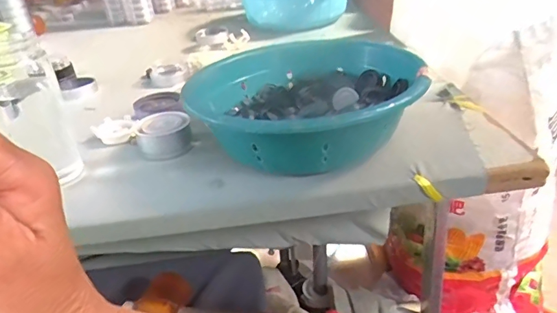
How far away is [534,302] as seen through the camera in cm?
93.3

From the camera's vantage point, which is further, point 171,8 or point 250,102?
point 171,8

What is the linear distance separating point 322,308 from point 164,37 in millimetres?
706

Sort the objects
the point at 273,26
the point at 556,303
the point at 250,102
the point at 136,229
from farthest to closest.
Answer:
the point at 556,303
the point at 273,26
the point at 250,102
the point at 136,229

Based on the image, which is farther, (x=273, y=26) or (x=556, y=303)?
(x=556, y=303)

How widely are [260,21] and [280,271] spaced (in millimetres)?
569

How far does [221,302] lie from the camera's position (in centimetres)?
59.2

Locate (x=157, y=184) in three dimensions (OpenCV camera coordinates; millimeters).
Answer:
(-133, 31, 490)

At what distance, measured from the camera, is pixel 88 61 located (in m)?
1.00

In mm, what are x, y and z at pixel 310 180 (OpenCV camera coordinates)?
(34, 25, 466)

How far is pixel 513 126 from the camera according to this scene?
2.380 feet

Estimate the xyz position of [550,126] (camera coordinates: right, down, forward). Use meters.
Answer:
(0.448, -0.050, 0.736)

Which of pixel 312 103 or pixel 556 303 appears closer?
pixel 312 103

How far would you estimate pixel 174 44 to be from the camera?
3.233 ft

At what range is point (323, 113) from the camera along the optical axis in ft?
1.59

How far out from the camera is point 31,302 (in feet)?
0.54

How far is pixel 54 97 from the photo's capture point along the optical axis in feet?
1.58

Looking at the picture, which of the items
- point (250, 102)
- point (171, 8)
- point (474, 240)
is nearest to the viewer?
point (250, 102)

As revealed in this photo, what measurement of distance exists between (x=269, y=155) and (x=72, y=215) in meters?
0.21

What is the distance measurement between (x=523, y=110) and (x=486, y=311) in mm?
436

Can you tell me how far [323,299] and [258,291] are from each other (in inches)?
13.07

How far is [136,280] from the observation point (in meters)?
0.61

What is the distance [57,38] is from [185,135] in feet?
2.85
